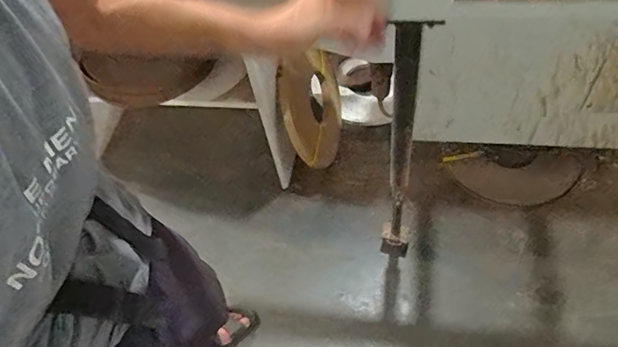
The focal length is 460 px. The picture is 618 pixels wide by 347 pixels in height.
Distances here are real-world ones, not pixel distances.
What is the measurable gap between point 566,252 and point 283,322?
82.8 cm

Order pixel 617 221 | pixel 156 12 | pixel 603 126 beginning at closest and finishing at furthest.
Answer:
pixel 156 12
pixel 603 126
pixel 617 221

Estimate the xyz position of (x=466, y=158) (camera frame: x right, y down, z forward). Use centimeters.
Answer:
(50.8, -4.9, 148.9)

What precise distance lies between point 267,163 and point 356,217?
1.153ft

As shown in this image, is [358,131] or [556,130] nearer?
[556,130]

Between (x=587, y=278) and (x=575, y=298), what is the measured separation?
71mm

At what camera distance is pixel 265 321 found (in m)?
1.267

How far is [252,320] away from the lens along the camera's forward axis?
4.114 feet

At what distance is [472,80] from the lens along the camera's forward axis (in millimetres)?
1371

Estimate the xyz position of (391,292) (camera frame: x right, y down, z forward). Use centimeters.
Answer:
(23.1, 33.3, 128.9)

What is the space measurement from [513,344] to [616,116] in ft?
2.087

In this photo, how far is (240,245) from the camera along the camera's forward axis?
1432mm

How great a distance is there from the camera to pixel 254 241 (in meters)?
1.445

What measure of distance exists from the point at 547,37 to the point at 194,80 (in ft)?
3.004

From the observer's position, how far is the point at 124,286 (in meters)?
0.482

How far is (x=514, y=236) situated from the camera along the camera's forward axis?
1.368 m

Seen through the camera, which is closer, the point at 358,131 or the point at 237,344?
the point at 237,344

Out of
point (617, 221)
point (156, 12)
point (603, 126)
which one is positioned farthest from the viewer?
point (617, 221)

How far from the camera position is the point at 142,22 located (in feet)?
1.579

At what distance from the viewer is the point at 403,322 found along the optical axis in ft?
4.070

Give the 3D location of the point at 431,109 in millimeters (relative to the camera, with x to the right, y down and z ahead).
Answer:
(333, -174, 1255)

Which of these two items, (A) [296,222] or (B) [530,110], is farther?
(A) [296,222]

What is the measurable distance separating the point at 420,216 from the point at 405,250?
0.464ft
